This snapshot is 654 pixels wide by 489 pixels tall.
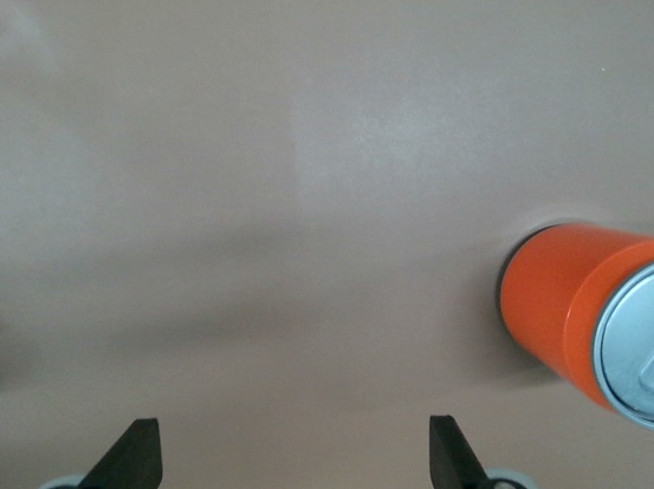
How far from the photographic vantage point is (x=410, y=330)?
1.985 feet

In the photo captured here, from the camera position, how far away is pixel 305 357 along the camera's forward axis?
611 millimetres

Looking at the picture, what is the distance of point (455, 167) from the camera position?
573 mm

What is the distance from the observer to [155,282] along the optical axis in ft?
1.950

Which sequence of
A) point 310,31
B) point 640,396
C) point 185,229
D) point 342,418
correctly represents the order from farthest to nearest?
point 342,418 → point 185,229 → point 310,31 → point 640,396

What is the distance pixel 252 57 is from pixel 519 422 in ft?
1.957

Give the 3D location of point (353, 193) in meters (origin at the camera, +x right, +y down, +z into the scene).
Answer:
(0.033, -0.064, 0.577)

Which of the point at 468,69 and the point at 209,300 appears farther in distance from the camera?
the point at 209,300

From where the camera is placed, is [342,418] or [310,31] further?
[342,418]

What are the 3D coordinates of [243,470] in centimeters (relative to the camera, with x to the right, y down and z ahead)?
(-11.9, 32.1, 63.6)

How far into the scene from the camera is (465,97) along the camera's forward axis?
561 mm

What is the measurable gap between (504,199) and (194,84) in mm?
409

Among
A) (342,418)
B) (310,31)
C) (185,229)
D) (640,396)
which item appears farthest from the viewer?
(342,418)

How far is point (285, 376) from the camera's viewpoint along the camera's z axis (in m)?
0.614

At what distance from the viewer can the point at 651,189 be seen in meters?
0.578

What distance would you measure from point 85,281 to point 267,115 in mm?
321

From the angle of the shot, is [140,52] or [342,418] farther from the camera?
[342,418]

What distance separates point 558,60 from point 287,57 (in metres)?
0.326

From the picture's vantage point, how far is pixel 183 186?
0.576m

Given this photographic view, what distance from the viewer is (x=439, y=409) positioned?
623 mm

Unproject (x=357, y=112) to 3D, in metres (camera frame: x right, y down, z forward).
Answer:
(0.038, -0.161, 0.563)

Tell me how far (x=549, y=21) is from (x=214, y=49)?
400mm

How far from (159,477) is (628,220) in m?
0.627
